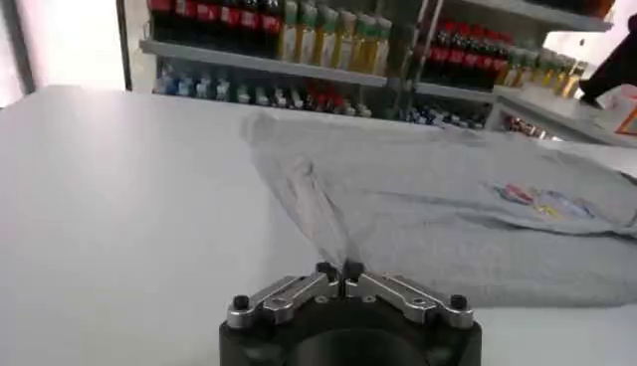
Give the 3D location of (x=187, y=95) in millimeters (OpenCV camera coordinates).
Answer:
(-479, -331, 1188)

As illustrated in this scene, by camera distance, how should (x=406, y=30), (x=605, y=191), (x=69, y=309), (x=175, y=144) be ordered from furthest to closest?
(x=406, y=30)
(x=605, y=191)
(x=175, y=144)
(x=69, y=309)

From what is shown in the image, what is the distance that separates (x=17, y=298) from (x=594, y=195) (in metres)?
0.59

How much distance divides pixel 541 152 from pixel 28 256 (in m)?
0.66

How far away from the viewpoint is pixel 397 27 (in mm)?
1241

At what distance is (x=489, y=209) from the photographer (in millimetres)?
343

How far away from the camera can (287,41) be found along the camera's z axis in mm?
1172

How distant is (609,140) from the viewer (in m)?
0.87

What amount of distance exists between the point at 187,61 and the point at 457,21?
1245 mm

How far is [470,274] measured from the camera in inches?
9.51

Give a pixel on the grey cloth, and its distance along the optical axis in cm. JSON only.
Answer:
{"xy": [448, 215], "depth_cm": 32.0}

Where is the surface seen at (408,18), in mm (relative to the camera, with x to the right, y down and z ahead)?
(324, -615, 1189)

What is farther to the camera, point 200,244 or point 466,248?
point 466,248

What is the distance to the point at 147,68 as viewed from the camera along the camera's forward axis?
4.027 ft

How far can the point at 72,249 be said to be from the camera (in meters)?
0.20

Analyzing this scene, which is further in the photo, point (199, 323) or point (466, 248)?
point (466, 248)

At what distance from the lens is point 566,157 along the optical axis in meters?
0.55

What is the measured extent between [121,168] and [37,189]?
61 mm
